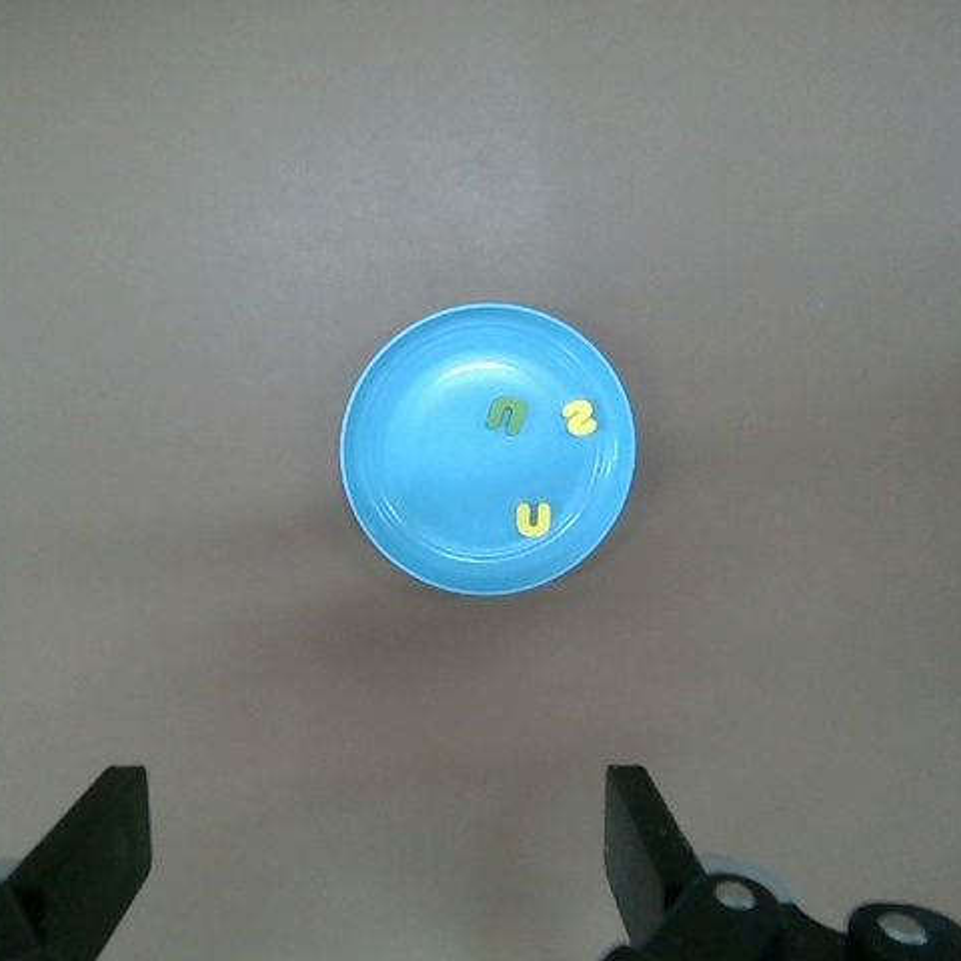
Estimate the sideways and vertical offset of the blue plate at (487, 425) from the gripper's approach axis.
right by 50 millimeters, up by 73 millimeters

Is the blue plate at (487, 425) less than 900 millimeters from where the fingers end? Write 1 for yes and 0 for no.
1

